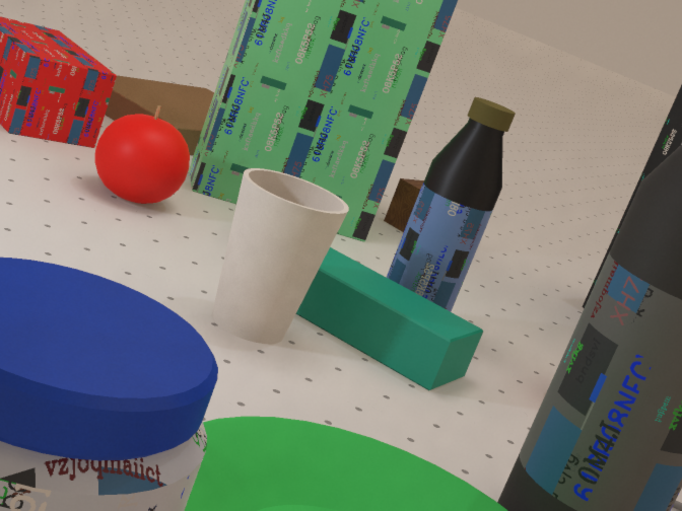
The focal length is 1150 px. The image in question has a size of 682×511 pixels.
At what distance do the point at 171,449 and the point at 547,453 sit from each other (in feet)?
1.04

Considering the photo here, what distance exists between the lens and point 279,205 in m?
0.66

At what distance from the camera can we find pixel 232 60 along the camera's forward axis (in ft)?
3.05

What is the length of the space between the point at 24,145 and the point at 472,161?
1.175 feet

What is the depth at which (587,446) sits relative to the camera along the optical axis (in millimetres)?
524

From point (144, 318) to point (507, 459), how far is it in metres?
0.42

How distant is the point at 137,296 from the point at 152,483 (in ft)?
0.19

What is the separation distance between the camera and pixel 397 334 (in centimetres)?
72.4

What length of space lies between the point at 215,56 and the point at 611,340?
1.19 m

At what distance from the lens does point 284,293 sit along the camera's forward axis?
0.68m

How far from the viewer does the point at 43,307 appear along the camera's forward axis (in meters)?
0.26

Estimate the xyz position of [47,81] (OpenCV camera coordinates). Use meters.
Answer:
(-0.232, -0.137, 0.914)

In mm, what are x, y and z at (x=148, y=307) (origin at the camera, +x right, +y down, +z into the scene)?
(-47, 13, 285)

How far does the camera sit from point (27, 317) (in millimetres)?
255

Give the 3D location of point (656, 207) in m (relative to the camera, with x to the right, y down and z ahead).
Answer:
(0.139, -0.021, 0.507)

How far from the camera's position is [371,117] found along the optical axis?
0.95 m

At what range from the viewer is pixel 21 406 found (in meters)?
0.23
